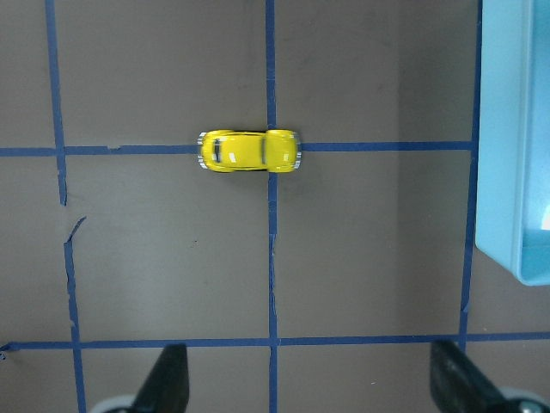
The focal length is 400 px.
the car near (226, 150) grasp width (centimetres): 4
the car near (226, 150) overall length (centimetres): 12
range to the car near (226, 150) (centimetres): 44
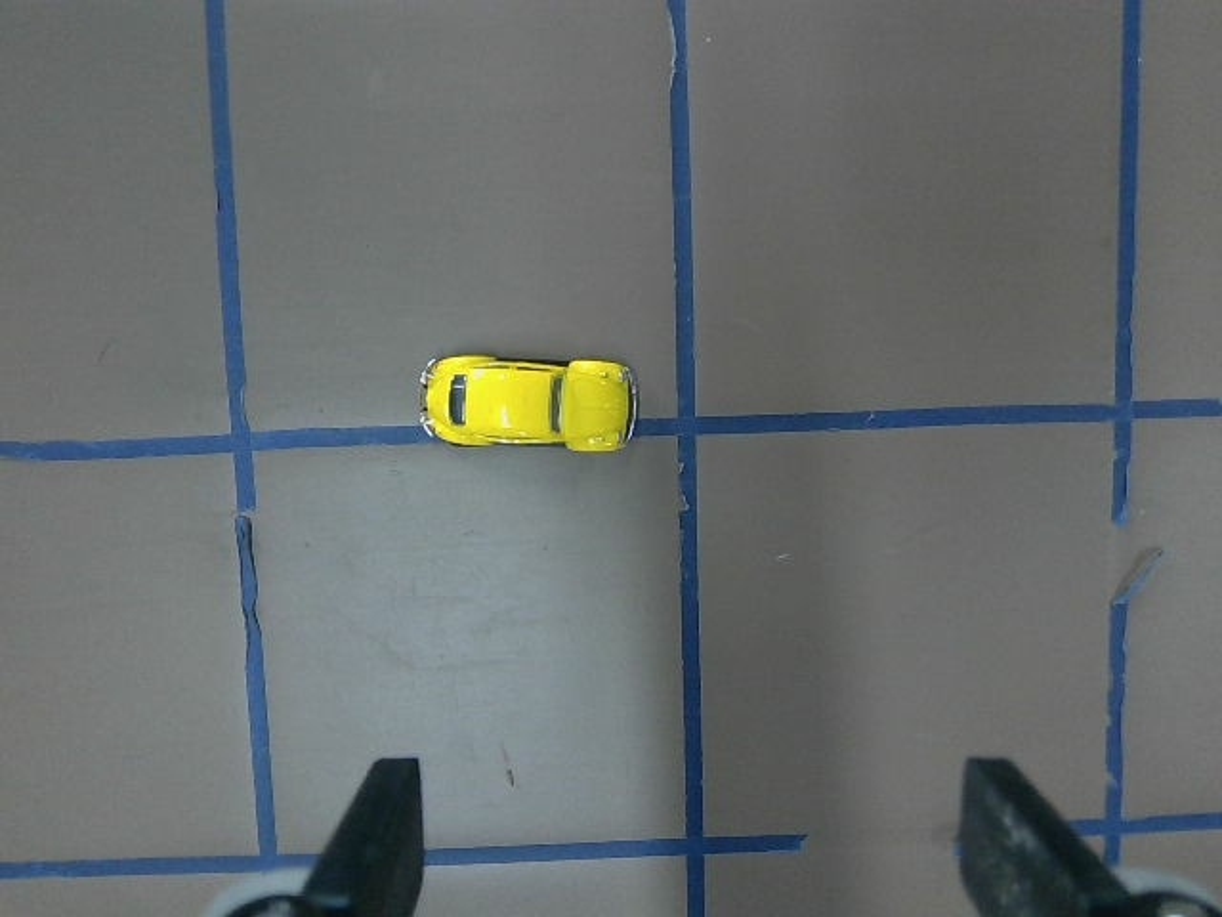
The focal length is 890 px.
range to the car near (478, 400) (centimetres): 44
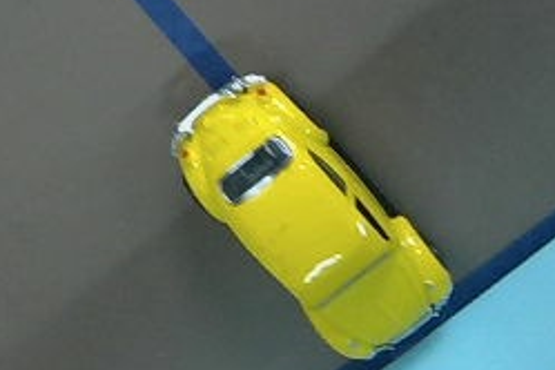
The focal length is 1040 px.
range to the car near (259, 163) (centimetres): 33
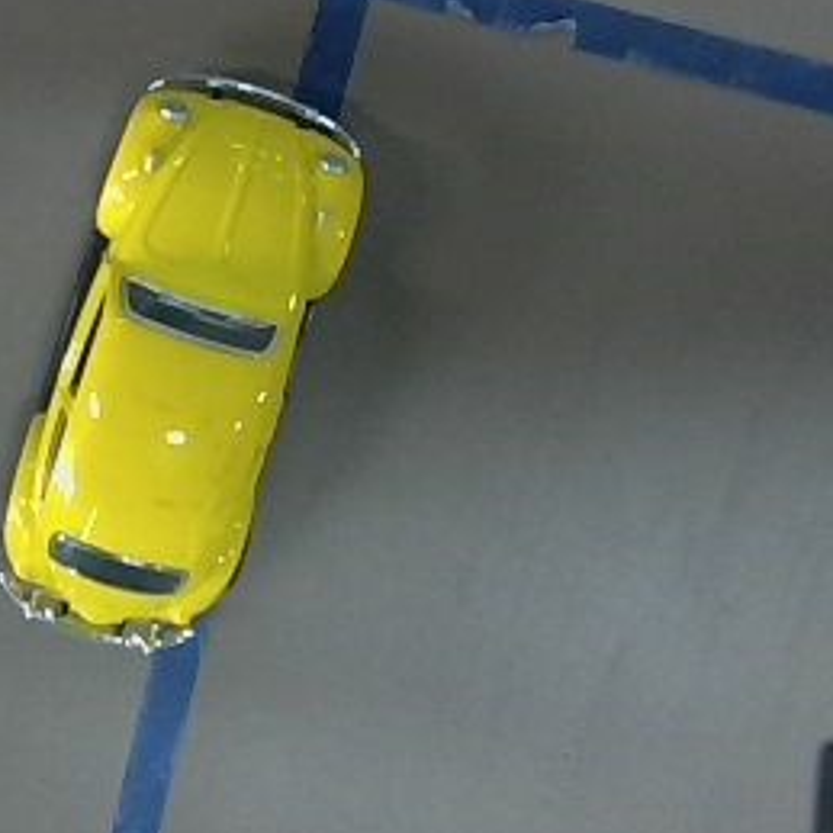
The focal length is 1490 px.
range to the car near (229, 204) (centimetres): 25
